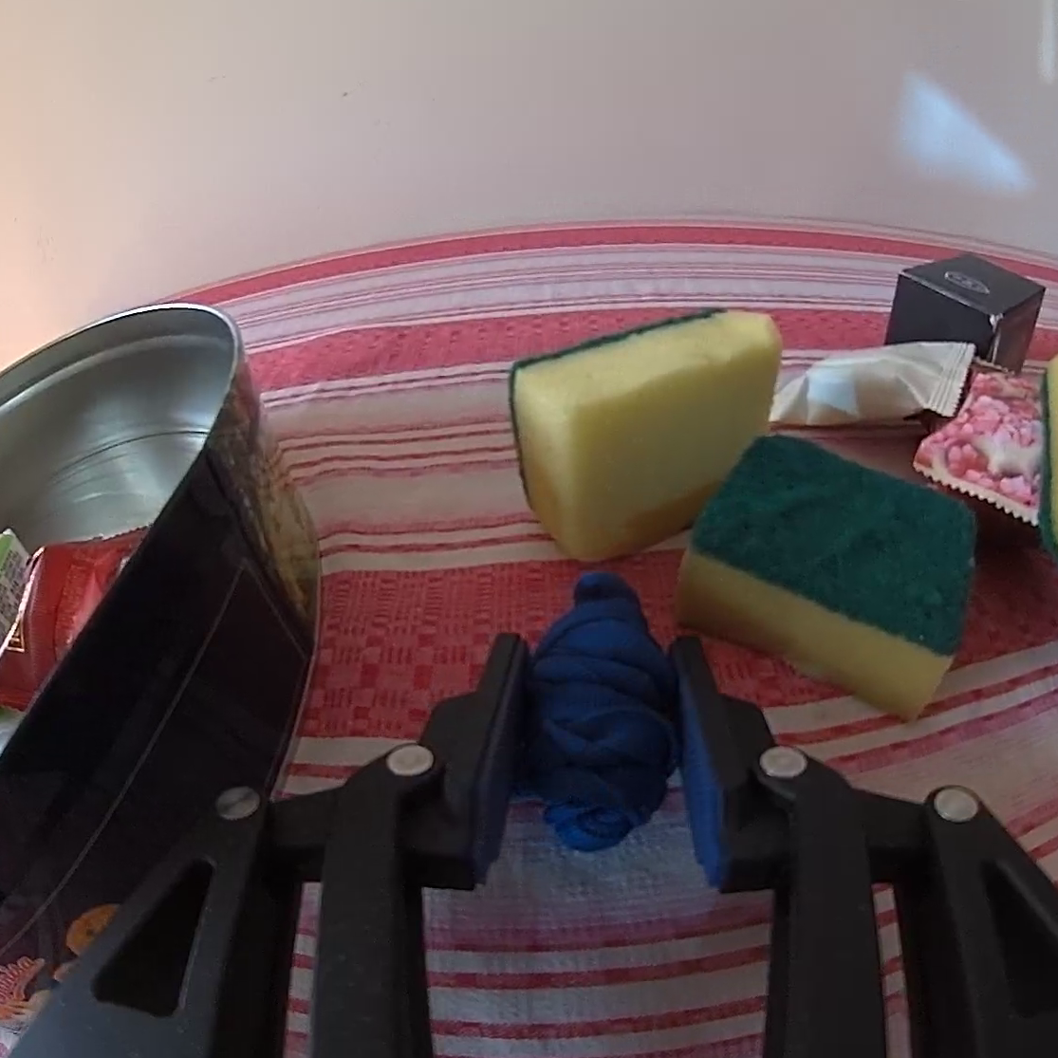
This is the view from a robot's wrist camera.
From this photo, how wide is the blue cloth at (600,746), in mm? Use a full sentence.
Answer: The real-world width of the blue cloth at (600,746) is close to 26 mm.
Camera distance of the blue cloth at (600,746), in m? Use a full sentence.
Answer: The distance from the camera to the blue cloth at (600,746) is 0.092 m.
